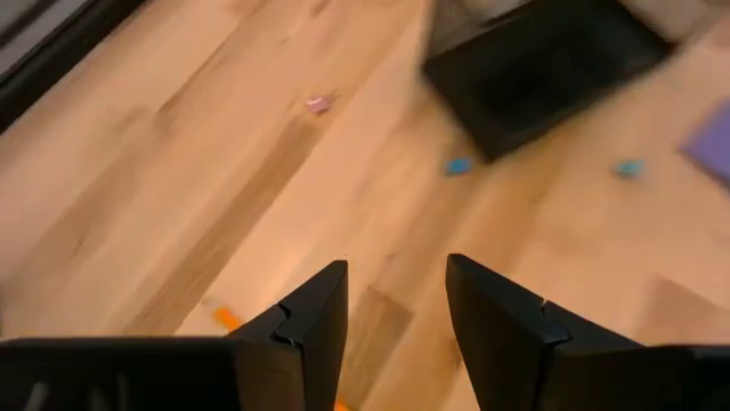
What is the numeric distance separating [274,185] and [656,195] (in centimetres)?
29.2

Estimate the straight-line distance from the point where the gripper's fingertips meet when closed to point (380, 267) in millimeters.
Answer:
155

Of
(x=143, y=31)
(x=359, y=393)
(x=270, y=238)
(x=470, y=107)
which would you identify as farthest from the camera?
(x=143, y=31)

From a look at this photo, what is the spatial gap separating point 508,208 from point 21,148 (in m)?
0.39

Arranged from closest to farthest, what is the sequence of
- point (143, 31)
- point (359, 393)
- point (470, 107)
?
point (359, 393) < point (470, 107) < point (143, 31)

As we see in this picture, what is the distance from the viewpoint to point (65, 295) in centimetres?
25.8

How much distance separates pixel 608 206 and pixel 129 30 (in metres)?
0.43

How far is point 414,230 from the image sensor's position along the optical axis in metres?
0.27

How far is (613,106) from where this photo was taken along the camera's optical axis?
0.999 ft

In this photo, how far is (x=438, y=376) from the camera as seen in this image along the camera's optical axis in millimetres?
240

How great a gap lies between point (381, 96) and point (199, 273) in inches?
7.79

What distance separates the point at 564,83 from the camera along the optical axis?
304 mm

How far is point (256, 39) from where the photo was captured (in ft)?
1.08

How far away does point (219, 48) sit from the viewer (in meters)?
0.33

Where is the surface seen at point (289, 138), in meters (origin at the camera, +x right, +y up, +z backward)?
(-0.063, 0.056, -0.297)

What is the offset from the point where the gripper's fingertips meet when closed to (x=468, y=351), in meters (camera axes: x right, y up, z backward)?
(0.014, -0.015, 0.021)

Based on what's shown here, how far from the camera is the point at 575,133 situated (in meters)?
0.30

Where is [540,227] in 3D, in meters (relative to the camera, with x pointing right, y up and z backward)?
(0.127, -0.014, -0.272)

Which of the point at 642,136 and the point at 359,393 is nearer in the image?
the point at 359,393

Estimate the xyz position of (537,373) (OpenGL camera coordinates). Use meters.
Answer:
(0.028, -0.027, -0.061)

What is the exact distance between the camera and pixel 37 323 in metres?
0.25

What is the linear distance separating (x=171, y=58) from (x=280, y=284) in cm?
22.5

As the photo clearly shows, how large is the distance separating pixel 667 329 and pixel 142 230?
0.38 m

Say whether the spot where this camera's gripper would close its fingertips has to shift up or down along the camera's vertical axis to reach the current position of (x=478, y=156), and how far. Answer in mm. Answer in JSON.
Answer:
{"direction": "up", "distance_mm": 60}

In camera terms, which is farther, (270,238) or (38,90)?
(38,90)

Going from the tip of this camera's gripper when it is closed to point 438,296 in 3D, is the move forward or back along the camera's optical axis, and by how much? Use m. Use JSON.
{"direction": "forward", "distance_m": 0.147}

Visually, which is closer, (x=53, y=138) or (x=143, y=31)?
(x=53, y=138)
